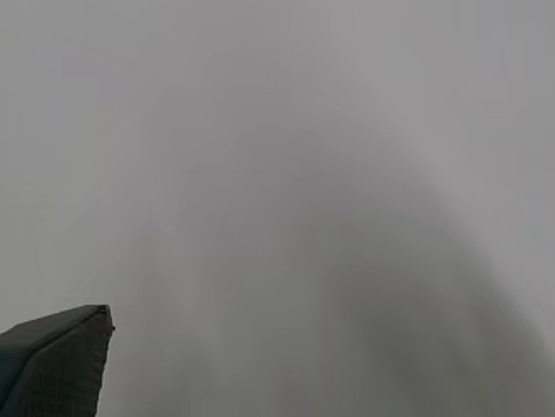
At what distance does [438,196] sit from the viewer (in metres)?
0.187

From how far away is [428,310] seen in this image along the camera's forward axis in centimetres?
16.3

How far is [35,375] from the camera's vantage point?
0.235 ft

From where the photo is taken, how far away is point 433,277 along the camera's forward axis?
0.170 meters

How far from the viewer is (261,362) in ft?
0.513

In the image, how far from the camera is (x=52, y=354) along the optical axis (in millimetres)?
78

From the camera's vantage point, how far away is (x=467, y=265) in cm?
17.2
